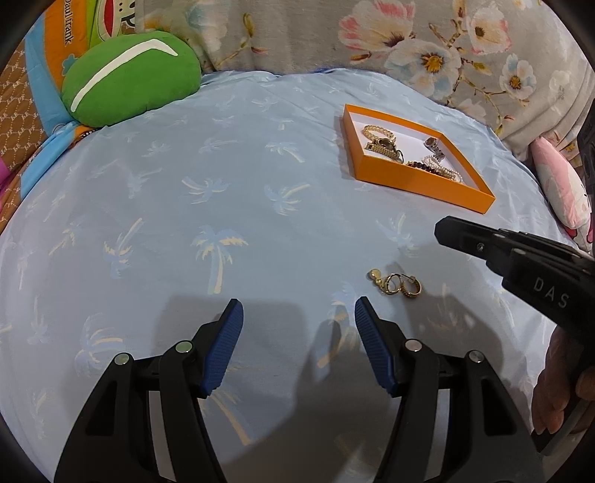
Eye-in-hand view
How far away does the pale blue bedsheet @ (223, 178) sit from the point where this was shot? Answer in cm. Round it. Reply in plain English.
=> Close to 21 cm.
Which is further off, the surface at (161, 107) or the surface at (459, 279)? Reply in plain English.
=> The surface at (161, 107) lies farther out.
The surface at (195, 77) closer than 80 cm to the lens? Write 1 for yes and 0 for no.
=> 1
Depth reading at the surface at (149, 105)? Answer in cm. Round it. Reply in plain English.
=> Close to 34 cm.
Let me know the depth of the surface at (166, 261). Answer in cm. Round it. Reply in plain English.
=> Somewhere near 14 cm.
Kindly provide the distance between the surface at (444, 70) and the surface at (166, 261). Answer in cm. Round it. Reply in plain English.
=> Roughly 73 cm in a straight line.
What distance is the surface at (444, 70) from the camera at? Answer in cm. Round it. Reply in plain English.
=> Depth: 39 cm.
